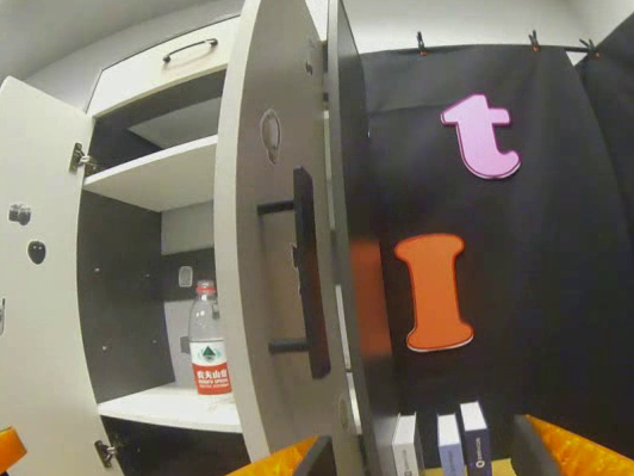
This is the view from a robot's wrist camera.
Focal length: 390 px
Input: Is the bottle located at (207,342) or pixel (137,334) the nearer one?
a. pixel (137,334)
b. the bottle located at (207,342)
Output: b
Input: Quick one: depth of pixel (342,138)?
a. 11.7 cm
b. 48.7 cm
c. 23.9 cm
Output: b
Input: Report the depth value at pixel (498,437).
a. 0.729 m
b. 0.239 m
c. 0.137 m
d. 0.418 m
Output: a
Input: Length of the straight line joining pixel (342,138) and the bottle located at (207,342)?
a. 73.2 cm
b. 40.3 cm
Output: b
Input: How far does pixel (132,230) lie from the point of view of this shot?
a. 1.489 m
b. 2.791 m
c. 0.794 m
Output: c
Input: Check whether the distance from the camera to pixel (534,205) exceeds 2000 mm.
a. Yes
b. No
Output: b
